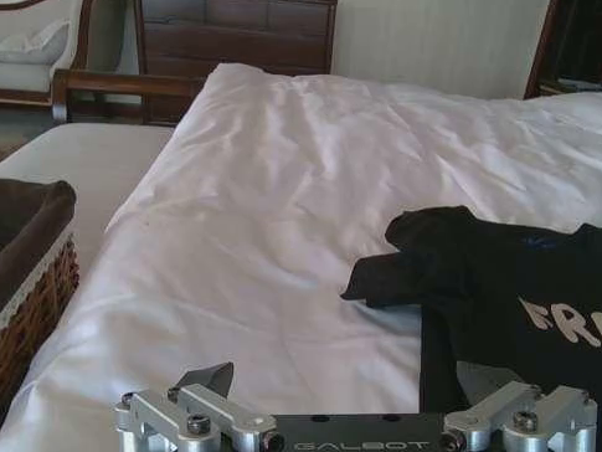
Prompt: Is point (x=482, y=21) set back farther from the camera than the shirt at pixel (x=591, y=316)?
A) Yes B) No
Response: A

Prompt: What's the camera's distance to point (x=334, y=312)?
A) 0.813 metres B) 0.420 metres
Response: B

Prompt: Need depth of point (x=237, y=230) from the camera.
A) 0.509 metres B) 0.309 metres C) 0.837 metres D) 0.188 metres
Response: A

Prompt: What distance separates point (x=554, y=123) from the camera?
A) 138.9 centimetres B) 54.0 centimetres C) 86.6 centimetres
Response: A

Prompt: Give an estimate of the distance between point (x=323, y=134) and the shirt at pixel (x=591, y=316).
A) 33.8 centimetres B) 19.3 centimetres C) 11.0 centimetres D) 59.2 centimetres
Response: D

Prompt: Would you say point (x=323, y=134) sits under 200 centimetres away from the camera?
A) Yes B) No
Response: A

